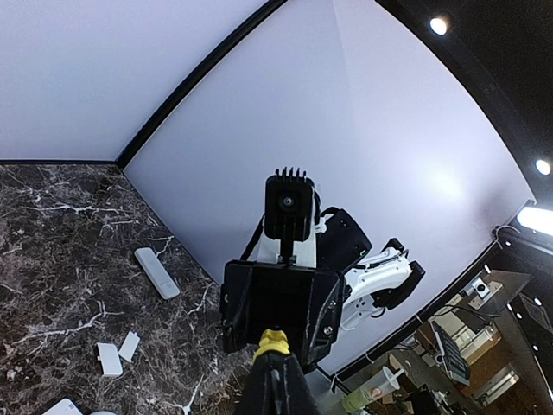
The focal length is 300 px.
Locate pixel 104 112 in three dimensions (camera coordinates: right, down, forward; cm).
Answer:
(-42.0, -24.4, 64.9)

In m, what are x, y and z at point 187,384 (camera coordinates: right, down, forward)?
(-0.149, 0.319, 0.461)

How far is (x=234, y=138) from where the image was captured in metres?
0.846

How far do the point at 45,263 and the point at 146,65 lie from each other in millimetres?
514

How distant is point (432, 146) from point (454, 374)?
0.662 meters

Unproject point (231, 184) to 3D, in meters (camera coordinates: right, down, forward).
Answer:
(-0.111, -0.070, 0.861)

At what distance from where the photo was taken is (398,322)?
81.8cm

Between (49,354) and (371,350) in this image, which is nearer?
(49,354)

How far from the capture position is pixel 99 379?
337 mm

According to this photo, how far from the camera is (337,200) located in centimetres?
81.4

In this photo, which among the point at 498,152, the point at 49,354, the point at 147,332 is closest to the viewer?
the point at 49,354

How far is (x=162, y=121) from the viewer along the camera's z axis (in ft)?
2.884

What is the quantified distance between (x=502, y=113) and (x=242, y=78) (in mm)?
2072

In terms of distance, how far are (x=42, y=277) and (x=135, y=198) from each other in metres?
0.443

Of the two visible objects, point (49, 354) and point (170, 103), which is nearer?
point (49, 354)

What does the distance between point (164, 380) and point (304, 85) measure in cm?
79.6

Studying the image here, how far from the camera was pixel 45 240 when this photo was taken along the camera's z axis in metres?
0.429

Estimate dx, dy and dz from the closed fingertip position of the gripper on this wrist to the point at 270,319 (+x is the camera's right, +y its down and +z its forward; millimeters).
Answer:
(-2, 37, 140)

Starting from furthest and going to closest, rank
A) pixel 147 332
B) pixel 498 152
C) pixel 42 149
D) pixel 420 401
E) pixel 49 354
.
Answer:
pixel 420 401 > pixel 498 152 > pixel 42 149 > pixel 147 332 > pixel 49 354

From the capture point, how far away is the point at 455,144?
0.733 m

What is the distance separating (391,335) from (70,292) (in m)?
0.864

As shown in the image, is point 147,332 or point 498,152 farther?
point 498,152

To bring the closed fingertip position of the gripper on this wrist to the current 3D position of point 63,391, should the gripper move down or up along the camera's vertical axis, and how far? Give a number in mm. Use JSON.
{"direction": "down", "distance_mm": 188}

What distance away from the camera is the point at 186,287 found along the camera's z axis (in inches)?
27.28

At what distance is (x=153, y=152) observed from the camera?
89.6 cm

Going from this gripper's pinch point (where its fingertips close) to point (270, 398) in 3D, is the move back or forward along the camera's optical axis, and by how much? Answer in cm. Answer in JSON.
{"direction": "back", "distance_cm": 2.5}

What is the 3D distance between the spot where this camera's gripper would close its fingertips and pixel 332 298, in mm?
121
